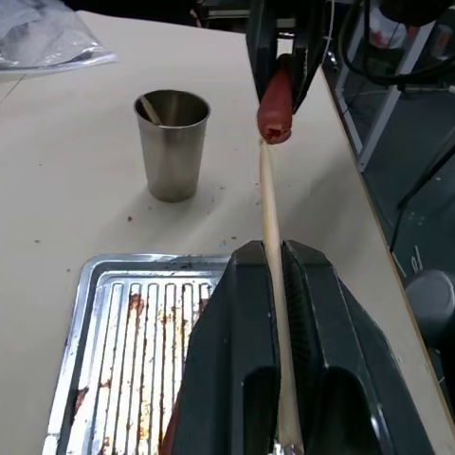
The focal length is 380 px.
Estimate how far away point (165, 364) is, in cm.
22.2
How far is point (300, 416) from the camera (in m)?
0.07
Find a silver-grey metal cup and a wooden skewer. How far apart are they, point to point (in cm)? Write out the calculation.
Silver-grey metal cup: pixel (172, 144), depth ≈ 28.7 cm
Wooden skewer: pixel (287, 428), depth ≈ 6.6 cm
Gap in the image plane ≈ 11.9 cm
Depth gap = 28.7 - 6.6 = 22.1 cm
Distance = √(gap in the image plane² + depth gap²) = √(11.9² + 22.1²) = 25.1 cm
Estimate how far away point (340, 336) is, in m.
0.06
